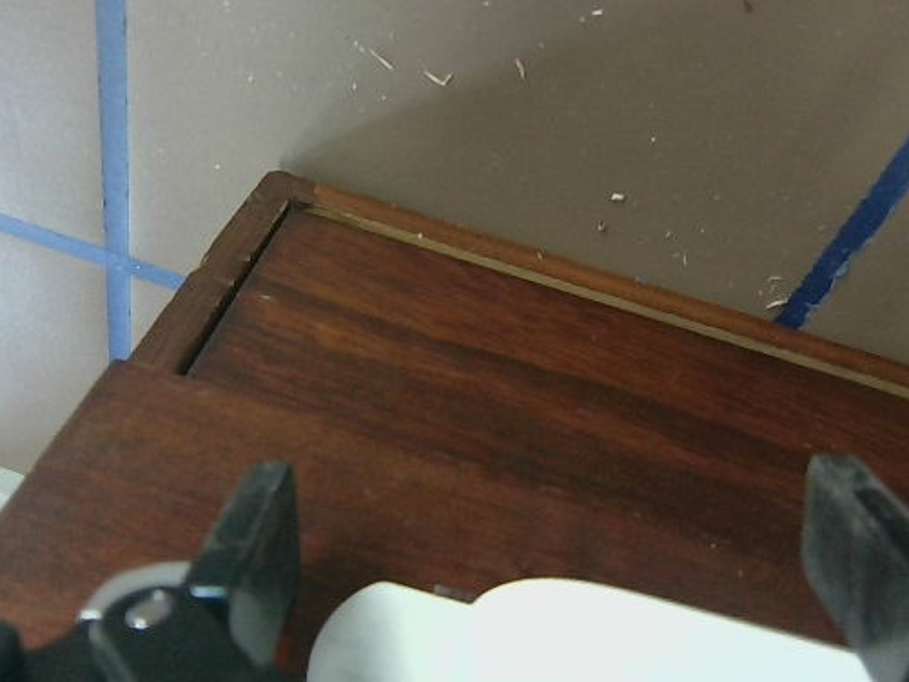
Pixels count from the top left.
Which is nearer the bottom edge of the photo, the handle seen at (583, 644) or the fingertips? the handle seen at (583, 644)
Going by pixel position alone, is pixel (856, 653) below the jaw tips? yes
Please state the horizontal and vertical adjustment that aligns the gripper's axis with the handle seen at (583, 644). right: 0.3 inches and down: 1.7 inches
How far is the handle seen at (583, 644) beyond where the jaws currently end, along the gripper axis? approx. 0.3 inches
